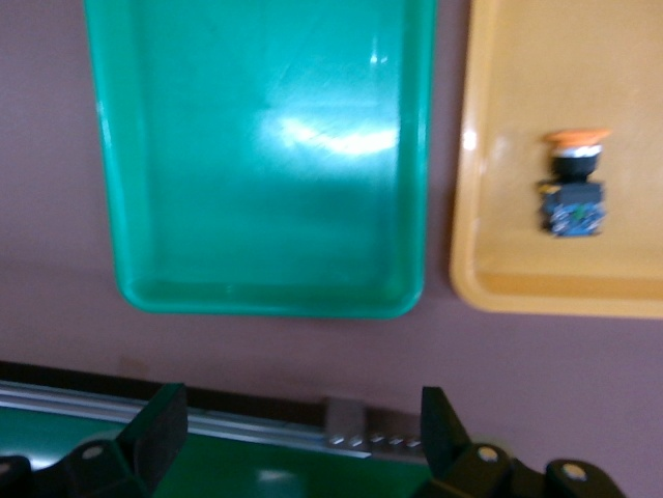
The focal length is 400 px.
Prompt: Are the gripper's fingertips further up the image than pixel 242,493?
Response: Yes.

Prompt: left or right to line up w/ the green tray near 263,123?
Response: Left.

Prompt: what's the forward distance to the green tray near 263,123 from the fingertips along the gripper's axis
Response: Approx. 17.6 cm.

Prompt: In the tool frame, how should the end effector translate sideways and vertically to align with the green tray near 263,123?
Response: Left 4.4 cm and up 14.2 cm.

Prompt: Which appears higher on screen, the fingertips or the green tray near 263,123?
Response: The green tray near 263,123.

